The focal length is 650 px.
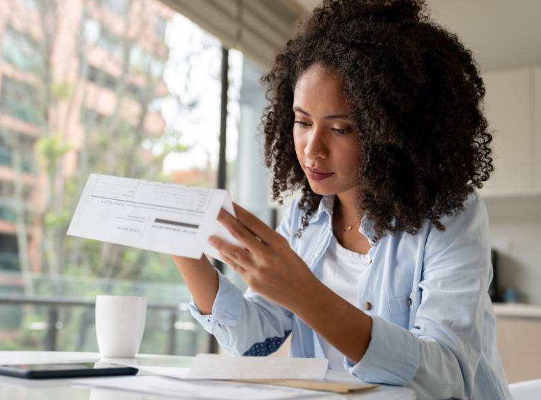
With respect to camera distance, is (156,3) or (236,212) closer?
(236,212)

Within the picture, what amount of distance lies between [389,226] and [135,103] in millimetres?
4719

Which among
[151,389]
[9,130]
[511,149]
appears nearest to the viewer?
[151,389]

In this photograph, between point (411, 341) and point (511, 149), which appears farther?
point (511, 149)

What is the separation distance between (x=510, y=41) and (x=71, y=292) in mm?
3743

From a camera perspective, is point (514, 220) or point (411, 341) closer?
point (411, 341)

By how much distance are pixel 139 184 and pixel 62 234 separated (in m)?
4.81

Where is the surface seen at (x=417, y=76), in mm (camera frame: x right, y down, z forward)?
(299, -251, 1318)

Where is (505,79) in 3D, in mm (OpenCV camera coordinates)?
(1353, -696, 3742)

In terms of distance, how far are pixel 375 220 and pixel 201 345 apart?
3480 millimetres

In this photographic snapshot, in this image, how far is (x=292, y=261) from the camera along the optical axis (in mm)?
943

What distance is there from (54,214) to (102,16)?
5.69 ft

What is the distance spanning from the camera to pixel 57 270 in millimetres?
5539

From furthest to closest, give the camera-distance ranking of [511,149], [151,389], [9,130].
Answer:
[9,130]
[511,149]
[151,389]

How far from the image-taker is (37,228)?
17.9 feet

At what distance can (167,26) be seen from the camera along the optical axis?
567 centimetres

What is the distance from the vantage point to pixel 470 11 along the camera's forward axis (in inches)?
166

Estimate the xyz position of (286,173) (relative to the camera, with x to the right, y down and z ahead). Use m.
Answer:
(0.04, -0.07, 1.73)

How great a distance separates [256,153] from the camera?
15.1 feet

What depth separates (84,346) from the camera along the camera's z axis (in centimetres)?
480

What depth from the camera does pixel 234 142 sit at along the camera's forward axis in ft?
15.3

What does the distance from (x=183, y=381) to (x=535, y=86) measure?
3334 mm

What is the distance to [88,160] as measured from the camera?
18.4ft
